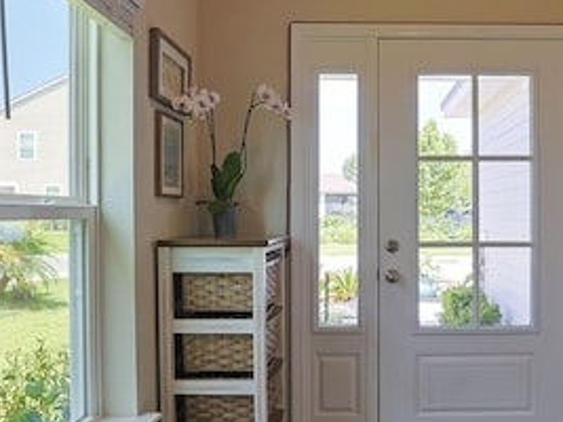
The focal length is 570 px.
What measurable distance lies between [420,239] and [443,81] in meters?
0.73

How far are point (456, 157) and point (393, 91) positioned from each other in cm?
42

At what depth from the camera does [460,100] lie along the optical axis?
8.24 ft

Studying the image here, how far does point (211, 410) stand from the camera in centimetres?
219

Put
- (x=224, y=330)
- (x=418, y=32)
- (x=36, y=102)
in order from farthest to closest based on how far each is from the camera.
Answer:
(x=418, y=32), (x=224, y=330), (x=36, y=102)

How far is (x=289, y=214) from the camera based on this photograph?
2.63m

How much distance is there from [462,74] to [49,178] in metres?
1.74

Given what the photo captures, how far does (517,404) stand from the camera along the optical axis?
8.16 ft

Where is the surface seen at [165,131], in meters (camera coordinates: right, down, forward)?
(-0.41, -0.30, 2.23)

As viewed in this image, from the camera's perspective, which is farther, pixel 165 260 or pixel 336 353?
pixel 336 353

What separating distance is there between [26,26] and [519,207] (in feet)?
6.54

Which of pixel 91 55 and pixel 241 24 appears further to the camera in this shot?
pixel 241 24

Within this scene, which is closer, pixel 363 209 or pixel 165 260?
pixel 165 260

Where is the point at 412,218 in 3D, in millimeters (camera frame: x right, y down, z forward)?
(609, 33, 2540)

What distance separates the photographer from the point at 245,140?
8.66ft

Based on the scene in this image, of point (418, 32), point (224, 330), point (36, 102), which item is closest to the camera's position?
point (36, 102)

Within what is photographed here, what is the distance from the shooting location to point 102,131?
195 cm

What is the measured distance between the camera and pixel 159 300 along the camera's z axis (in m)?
2.13

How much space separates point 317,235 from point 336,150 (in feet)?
1.30

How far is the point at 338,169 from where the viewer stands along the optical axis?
261 cm

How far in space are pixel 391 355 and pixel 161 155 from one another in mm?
1324

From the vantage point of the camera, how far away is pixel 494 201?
249cm

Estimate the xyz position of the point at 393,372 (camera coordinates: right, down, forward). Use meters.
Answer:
(0.53, 0.74, 2.57)
